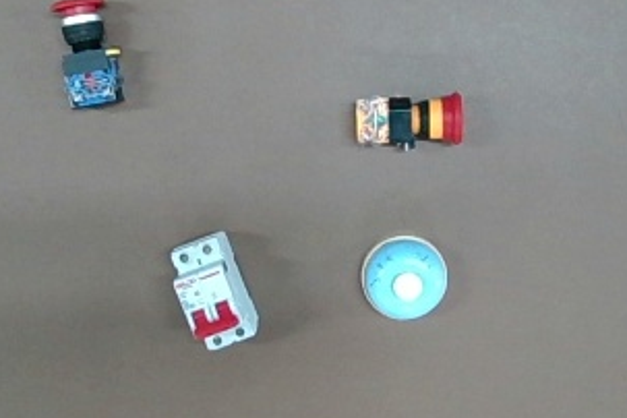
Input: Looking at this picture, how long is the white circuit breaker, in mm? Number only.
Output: 77
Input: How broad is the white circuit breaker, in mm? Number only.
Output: 45
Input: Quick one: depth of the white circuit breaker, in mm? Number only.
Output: 548
